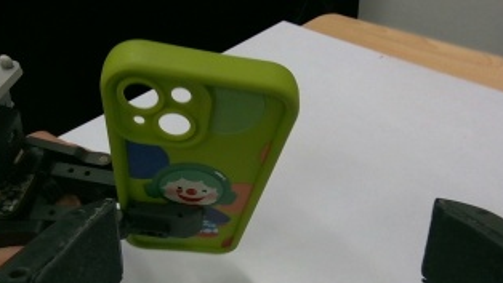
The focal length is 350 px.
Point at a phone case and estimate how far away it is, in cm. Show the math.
Position in the image: (197, 133)
Edge pixels: (108, 137), (273, 165)
Size in pixels = √((273 - 108)² + (165 - 137)²) = 167 px
Physical size ≈ 7.5 cm
Distance from the camera = focal length · physical size / size in pixels = 350 · 7.5 / 167 = 15.7 cm
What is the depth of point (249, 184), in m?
0.180
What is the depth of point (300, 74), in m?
0.449
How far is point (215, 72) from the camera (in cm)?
12.6
